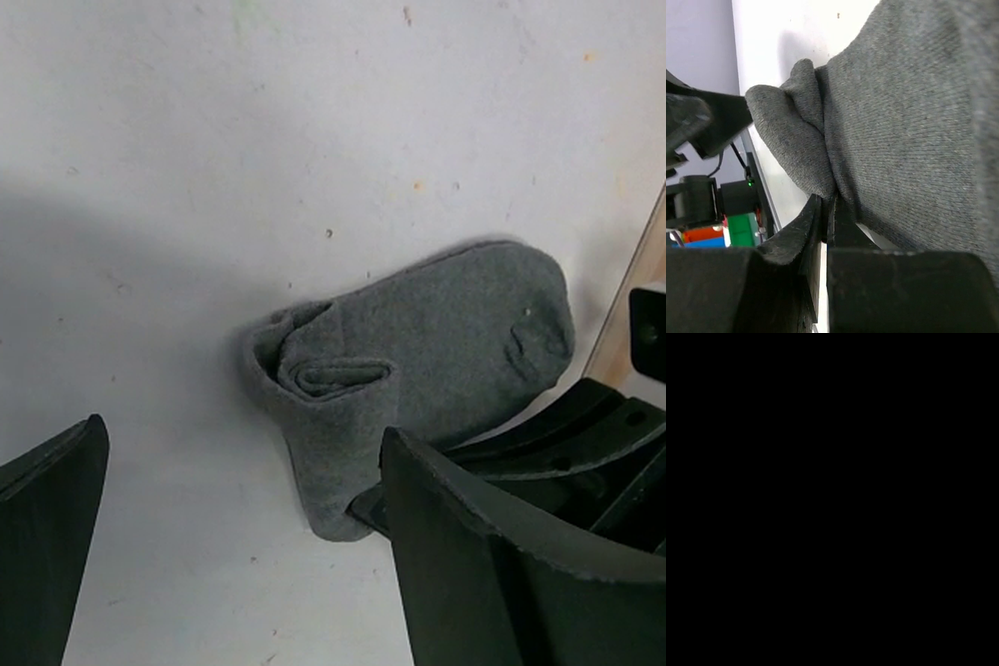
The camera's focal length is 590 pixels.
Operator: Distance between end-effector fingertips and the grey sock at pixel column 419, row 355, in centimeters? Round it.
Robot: 12 cm.
